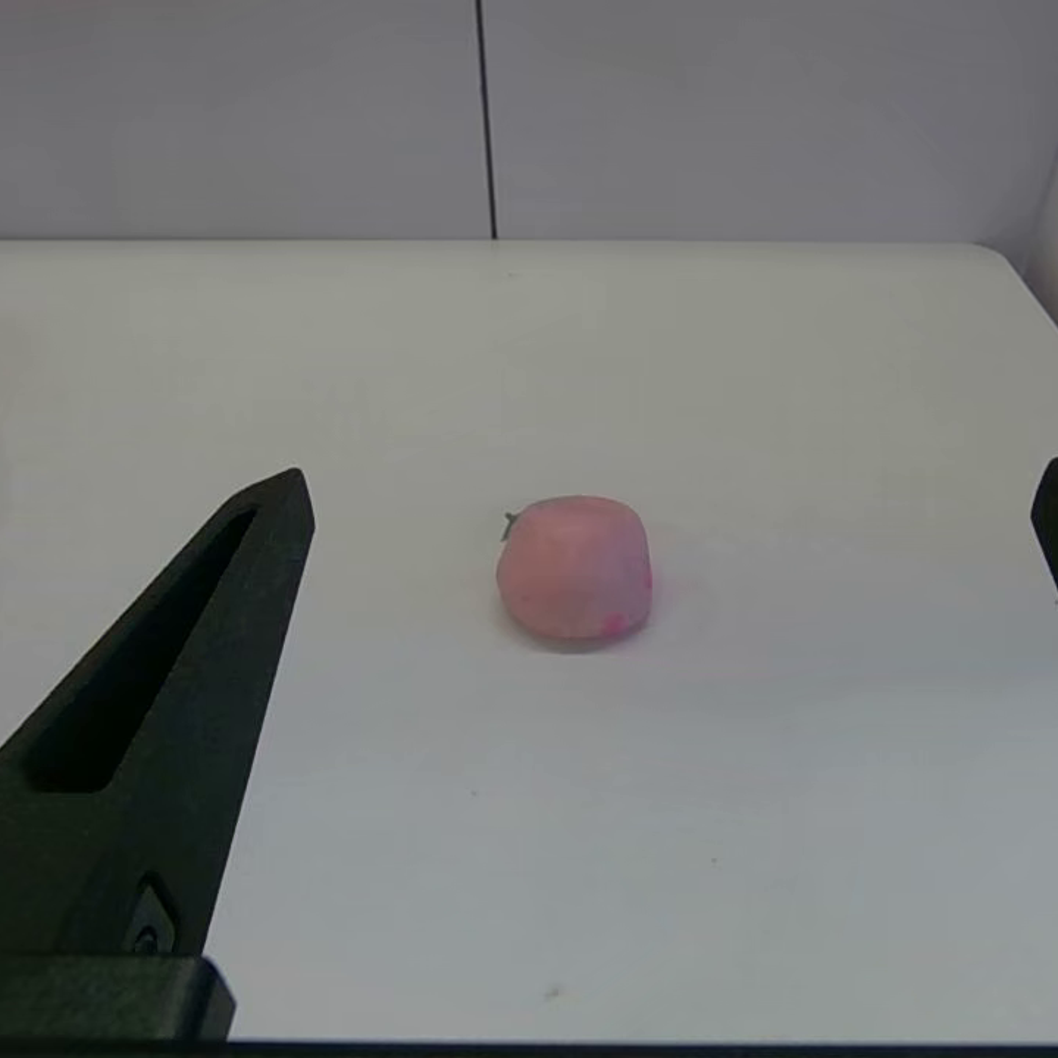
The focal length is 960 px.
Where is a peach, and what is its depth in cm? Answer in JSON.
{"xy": [573, 569], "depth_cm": 38.1}
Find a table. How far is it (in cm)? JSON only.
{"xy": [758, 825], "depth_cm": 33.3}
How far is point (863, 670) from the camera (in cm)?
38.4
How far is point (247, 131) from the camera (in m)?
0.639
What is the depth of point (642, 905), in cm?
31.1
